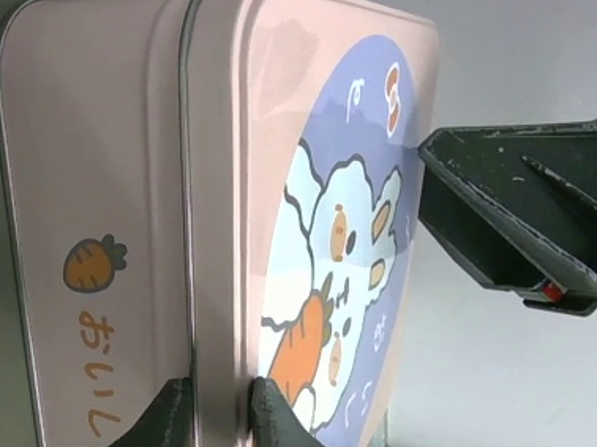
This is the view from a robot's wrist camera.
The direction the pink box seen at [90, 171] must move sideways to be horizontally centred in the image is right.
In the image, the pink box seen at [90, 171] is, relative to the lid seen at [335, 202], on the left.
